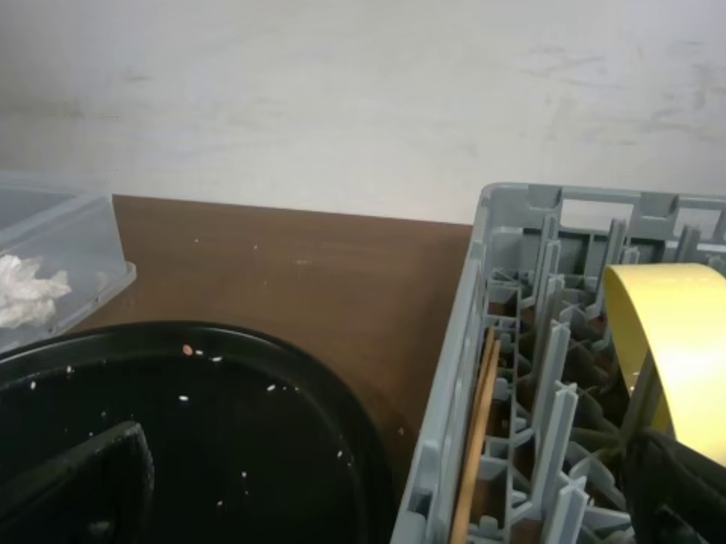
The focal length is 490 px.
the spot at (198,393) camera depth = 14.3 inches
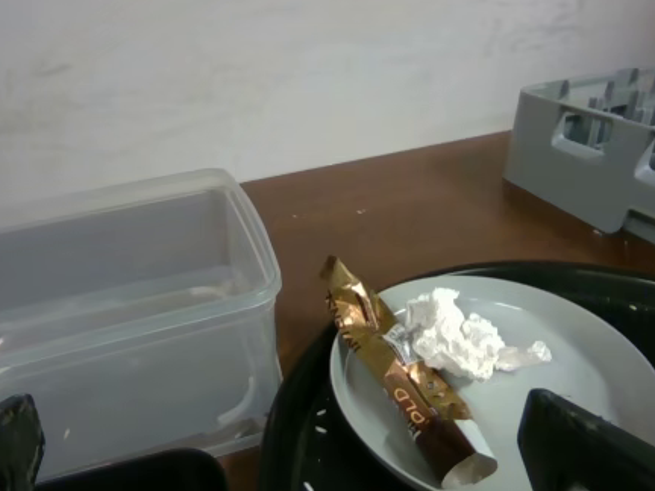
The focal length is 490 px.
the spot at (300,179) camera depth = 25.1 inches
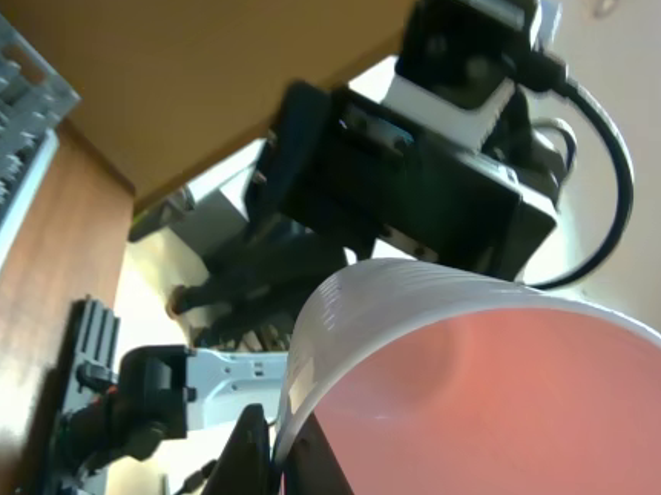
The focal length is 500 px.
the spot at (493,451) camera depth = 6.0 inches
